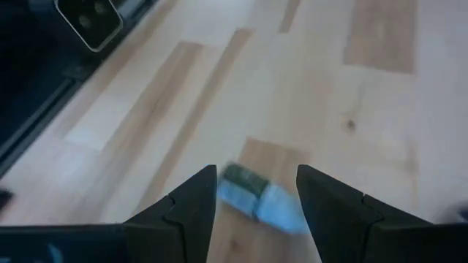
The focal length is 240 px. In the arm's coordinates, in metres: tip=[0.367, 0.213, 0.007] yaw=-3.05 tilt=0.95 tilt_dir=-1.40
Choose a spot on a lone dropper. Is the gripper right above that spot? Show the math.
Lone dropper: pixel (257, 197)
Where the gripper would land: (257, 176)
Error right in the picture ≈ -0.001 m
Error up in the picture ≈ -0.011 m
Picture right, in the arm's axes = (cos(yaw), sin(yaw)) = (cos(-3.05), sin(-3.05)) = (-0.996, -0.091)
Picture up, in the arm's axes = (-sin(yaw), cos(yaw)) = (0.091, -0.996)
Move = error right · picture right + error up · picture up = -0.001 · (-0.996, -0.091) + (-0.011) · (0.091, -0.996) = (0.000, 0.011) m
Goal = tip + move = (0.367, 0.213) + (0.000, 0.011) = (0.367, 0.224) m
Length of the move = √(0.000² + 0.011²) = 0.011 m
Lined up (within 0.02 m)? 0.011 < 0.02, so yes
